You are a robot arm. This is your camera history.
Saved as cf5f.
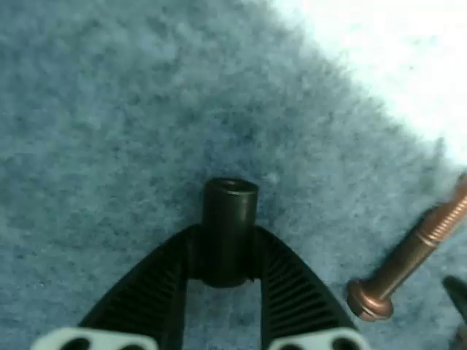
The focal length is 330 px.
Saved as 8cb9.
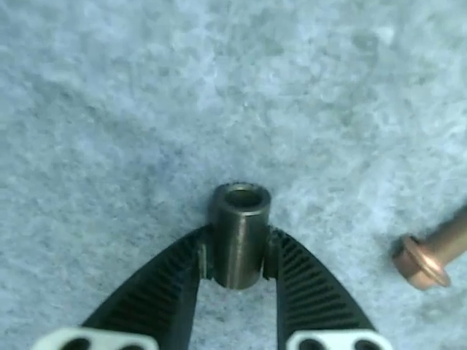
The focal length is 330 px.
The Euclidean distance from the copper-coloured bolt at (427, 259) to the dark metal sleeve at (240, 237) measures 6.0 centimetres.
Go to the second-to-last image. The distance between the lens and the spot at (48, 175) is 11.3 centimetres.
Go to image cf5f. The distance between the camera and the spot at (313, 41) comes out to 8.5 centimetres.
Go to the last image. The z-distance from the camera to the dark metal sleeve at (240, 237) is 10.2 centimetres.
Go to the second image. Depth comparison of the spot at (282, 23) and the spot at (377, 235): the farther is the spot at (377, 235).
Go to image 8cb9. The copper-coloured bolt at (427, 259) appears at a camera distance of 10.5 centimetres.
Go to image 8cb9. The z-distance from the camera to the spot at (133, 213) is 11.7 centimetres.
